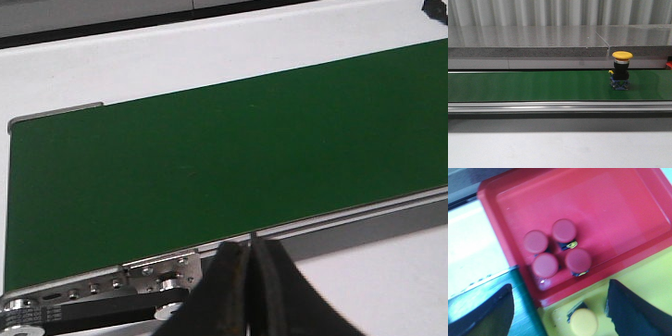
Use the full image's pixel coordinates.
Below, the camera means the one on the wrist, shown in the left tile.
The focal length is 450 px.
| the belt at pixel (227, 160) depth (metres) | 0.36 |
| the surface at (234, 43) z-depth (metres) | 0.54 |
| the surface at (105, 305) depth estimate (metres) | 0.31 |
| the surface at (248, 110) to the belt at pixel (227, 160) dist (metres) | 0.06 |
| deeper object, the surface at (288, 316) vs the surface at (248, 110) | surface at (248, 110) |
